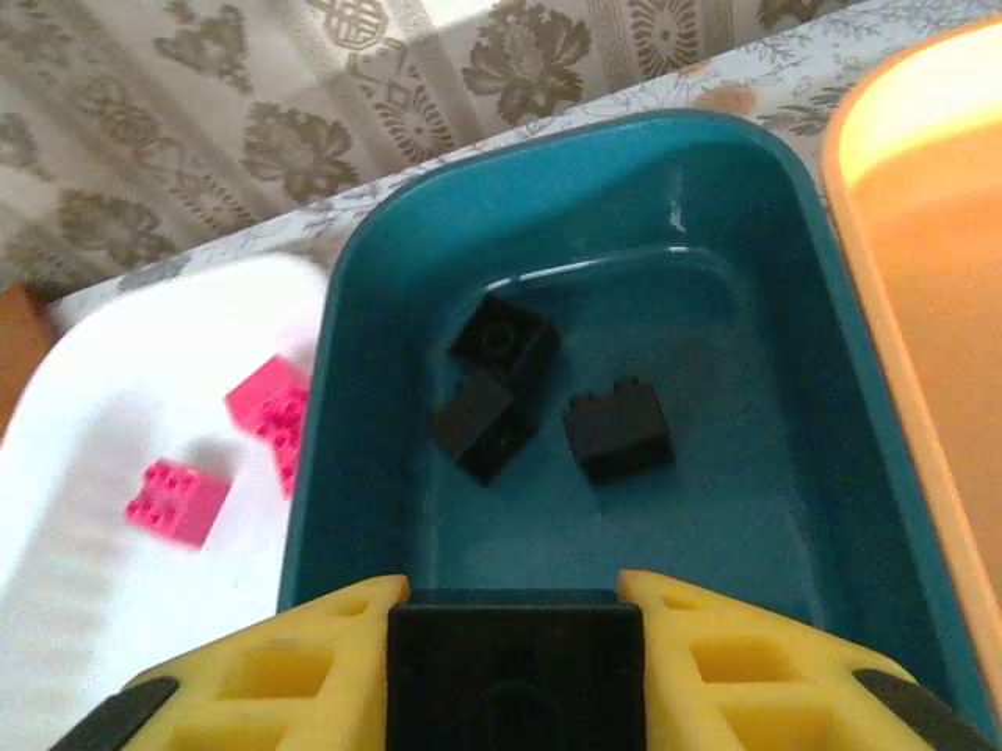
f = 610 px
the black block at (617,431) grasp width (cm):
3.1
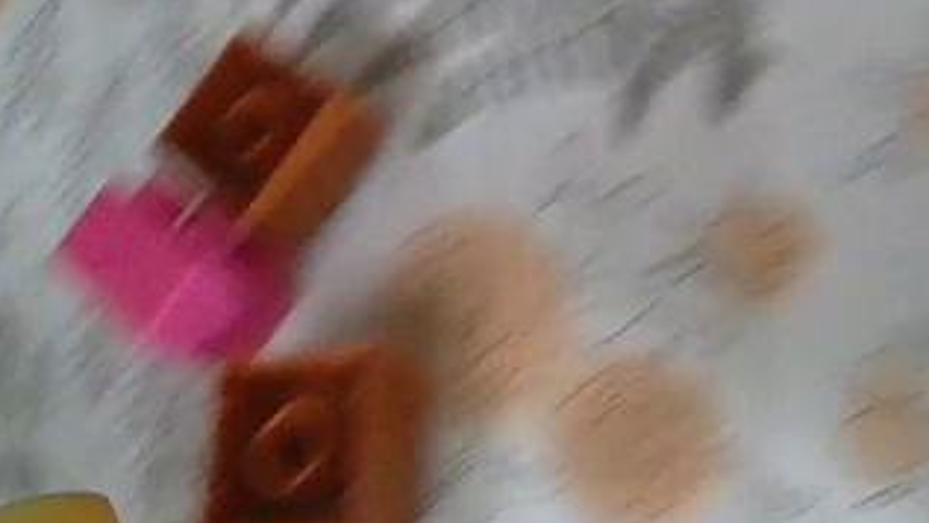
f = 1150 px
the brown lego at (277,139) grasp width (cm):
3.7
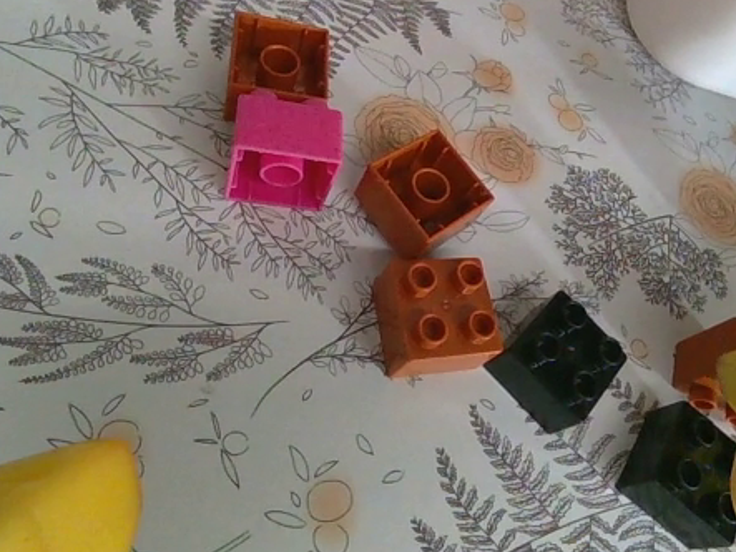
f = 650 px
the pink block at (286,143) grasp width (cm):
3.1
